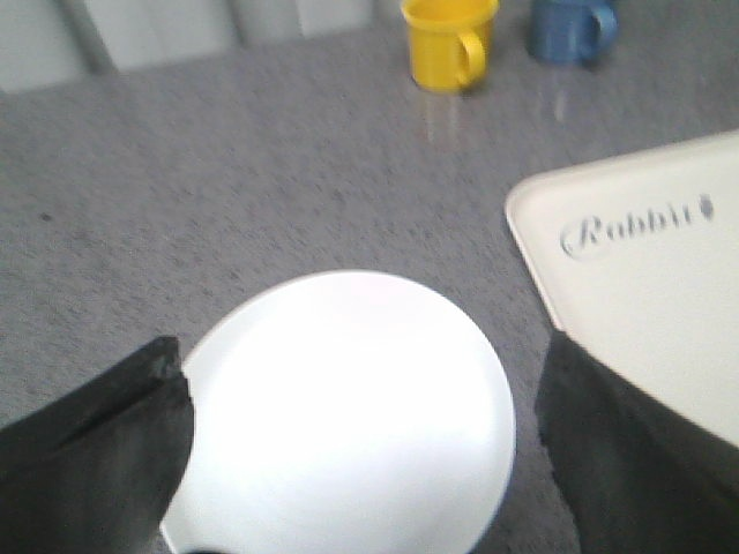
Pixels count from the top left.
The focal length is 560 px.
Estimate the distance between the camera and the surface at x=292, y=474.
[A] 16.9 cm
[B] 30.1 cm
Answer: B
what depth is the surface at x=453, y=215 at
[A] 7.5 cm
[B] 22.8 cm
[C] 13.1 cm
[D] 39.7 cm
Answer: D
Estimate the distance between the camera and the surface at x=575, y=314.
[A] 19.0 cm
[B] 10.9 cm
[C] 33.0 cm
[D] 57.4 cm
Answer: C
What's the camera's distance to the surface at x=688, y=287?
[A] 10.7 cm
[B] 18.7 cm
[C] 32.7 cm
Answer: C
hey which is further back, the surface at x=592, y=40 or the surface at x=329, y=263
[A] the surface at x=592, y=40
[B] the surface at x=329, y=263
Answer: A
How far is the surface at x=453, y=215 located from the surface at x=575, y=314?
[A] 16.9 cm
[B] 11.0 cm
Answer: B
depth of the surface at x=473, y=240
[A] 139.1 cm
[B] 38.0 cm
[C] 72.7 cm
[D] 266.1 cm
Answer: B
